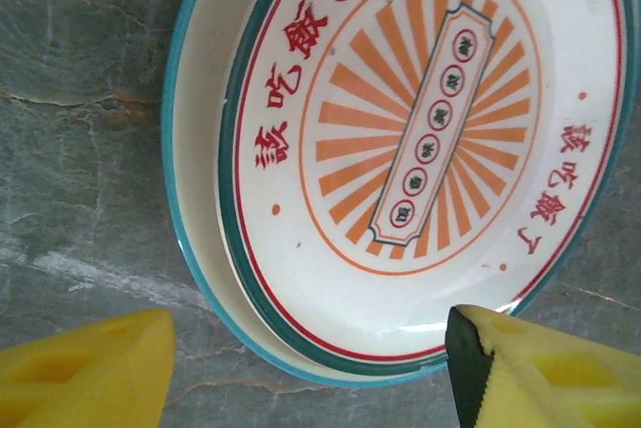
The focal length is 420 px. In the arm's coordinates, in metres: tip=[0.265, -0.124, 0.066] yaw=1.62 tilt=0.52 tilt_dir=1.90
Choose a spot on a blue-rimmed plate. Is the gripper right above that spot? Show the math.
Blue-rimmed plate: pixel (198, 270)
Spot straight below the gripper: (253, 262)
Offset right in the picture ~ -0.016 m
Offset up in the picture ~ 0.002 m
Picture right, in the arm's axes = (cos(yaw), sin(yaw)) = (cos(1.62), sin(1.62)) = (-0.049, 0.999)
Picture up, in the arm's axes = (-sin(yaw), cos(yaw)) = (-0.999, -0.049)
Move = offset right * picture right + offset up * picture up = -0.016 * (-0.049, 0.999) + 0.002 * (-0.999, -0.049) = (-0.001, -0.016) m
Goal = tip + move = (0.265, -0.124) + (-0.001, -0.016) = (0.264, -0.140) m
Length of the move = sqrt((-0.001)**2 + (-0.016)**2) = 0.016 m
Lined up (within 0.02 m)? 0.016 < 0.02, so yes
